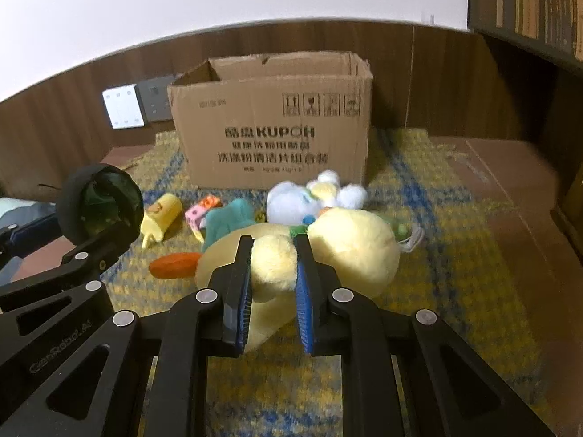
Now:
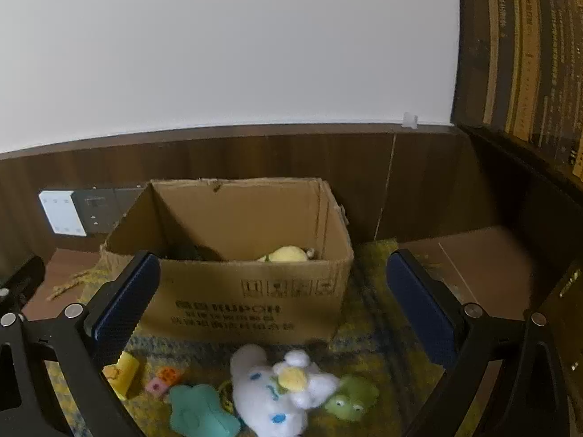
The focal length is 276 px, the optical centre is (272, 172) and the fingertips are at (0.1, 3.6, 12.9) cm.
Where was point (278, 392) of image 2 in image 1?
[309, 198]
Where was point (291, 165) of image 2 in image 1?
[326, 45]
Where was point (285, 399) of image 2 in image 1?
[315, 204]
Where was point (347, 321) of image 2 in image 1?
[378, 178]
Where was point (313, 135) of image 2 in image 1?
[343, 23]
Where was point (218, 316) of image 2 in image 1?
[261, 144]
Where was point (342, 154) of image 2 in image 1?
[368, 41]
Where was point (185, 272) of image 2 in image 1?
[236, 90]
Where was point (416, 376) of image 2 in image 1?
[442, 227]
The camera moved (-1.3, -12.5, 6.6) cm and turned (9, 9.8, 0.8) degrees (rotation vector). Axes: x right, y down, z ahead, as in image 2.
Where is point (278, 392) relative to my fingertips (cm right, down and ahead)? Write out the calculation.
In image 1: (309, 198)
Lens distortion: too large to triangulate
Depth ~ 18.1 cm
Right of the camera ~ 0.5 cm
Down from the camera ~ 18.9 cm
From the fingertips = (right, down, depth) - fingertips = (0.5, 18.9, 18.1) - (0.1, 3.6, 12.9) = (0.4, 15.3, 5.2) cm
Between the fingers? no
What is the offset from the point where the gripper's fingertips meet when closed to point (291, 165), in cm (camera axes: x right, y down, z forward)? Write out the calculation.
In image 1: (326, 45)
Lens distortion: too large to triangulate
Depth ~ 36.5 cm
Right of the camera = (x - centre x) * depth / focal length = (291 - 272) * 36.5 / 276 = 2.5 cm
Down from the camera = (y - centre y) * depth / focal length = (165 - 172) * 36.5 / 276 = -0.9 cm
From the fingertips = (right, down, depth) - fingertips = (2.5, -0.9, 36.5) - (0.1, 3.6, 12.9) = (2.4, -4.5, 23.6) cm
Between the fingers? no
